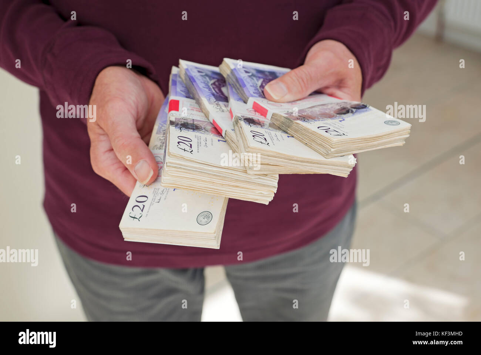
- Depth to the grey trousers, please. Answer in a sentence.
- Looking through the camera, the grey trousers is about 98.9cm away.
